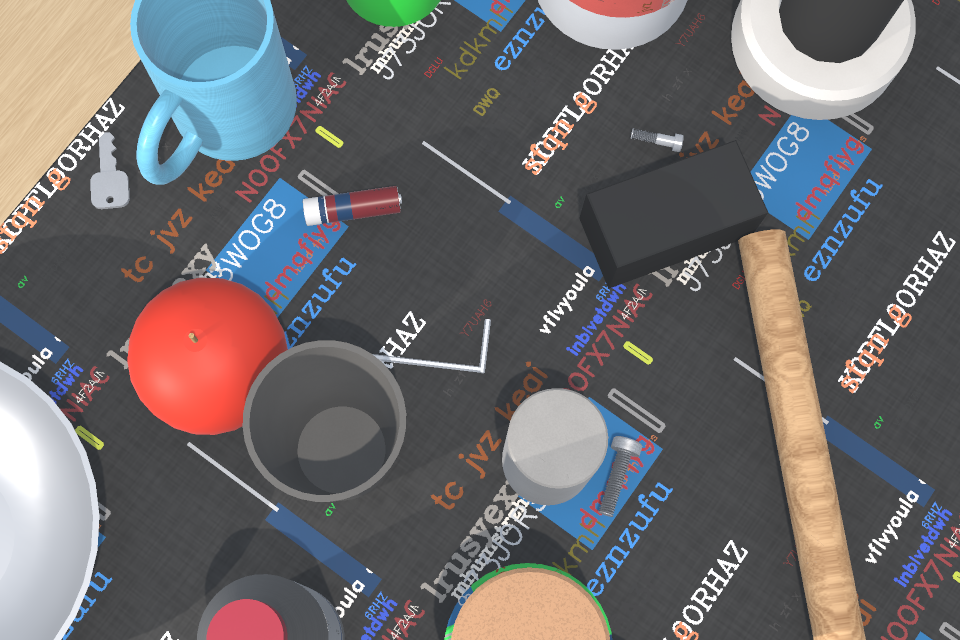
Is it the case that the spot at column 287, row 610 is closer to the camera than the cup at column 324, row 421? yes
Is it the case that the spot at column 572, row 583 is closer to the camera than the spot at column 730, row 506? yes
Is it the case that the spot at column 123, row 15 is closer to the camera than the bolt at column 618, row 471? no
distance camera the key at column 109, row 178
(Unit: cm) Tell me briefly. Looks like 74 centimetres.
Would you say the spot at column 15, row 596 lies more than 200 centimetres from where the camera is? no
